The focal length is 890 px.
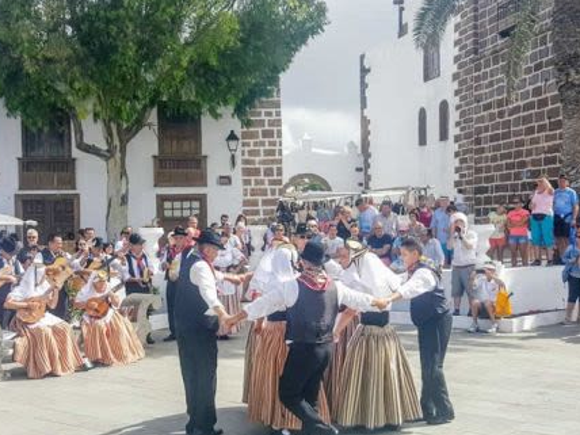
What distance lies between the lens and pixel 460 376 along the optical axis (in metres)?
9.97

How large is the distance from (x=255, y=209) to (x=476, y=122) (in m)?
6.64

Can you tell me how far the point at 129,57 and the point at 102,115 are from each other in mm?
2548

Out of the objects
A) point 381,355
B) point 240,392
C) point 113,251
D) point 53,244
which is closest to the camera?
point 381,355

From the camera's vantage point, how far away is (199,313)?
7661mm

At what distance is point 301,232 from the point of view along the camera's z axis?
13.0 m

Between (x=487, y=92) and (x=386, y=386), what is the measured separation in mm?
17266

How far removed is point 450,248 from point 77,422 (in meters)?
8.72

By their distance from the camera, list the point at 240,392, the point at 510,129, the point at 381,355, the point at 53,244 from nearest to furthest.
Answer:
the point at 381,355 → the point at 240,392 → the point at 53,244 → the point at 510,129

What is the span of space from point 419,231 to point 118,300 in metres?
6.91

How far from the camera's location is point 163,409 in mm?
8763

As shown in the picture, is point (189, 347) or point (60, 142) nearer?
point (189, 347)

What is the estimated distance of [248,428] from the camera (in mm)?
7877

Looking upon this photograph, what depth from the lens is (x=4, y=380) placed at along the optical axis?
10778 millimetres

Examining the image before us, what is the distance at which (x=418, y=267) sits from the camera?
776 centimetres

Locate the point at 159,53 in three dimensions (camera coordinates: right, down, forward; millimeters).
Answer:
(-2972, -3728, 20183)

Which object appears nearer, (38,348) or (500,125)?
(38,348)

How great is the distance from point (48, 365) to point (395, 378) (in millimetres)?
5003

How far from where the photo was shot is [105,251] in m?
14.1

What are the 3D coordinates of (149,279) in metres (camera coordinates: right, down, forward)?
(-2.24, 1.00, 14.23)

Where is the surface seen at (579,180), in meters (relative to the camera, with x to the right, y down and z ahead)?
(5.18, -0.65, 15.78)

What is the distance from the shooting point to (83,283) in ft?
39.2

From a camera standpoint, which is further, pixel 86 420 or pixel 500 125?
pixel 500 125
